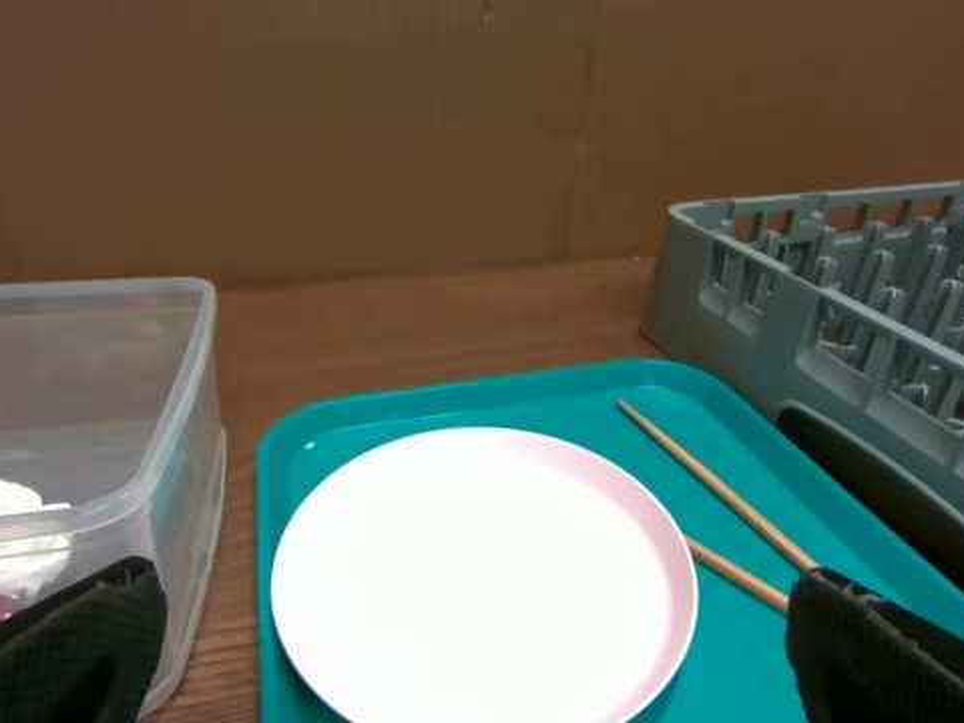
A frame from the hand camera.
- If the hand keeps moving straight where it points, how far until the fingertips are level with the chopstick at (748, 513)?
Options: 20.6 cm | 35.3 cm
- 20.6 cm
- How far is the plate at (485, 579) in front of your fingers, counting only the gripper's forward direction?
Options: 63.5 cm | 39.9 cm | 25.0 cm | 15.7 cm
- 15.7 cm
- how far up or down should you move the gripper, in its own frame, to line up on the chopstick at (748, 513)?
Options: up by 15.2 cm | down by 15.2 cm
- down by 15.2 cm
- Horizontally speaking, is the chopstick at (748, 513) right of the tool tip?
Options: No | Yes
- Yes
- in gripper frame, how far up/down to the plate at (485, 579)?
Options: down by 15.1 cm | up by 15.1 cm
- down by 15.1 cm
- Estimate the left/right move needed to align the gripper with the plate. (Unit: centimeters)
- right by 0.3 cm
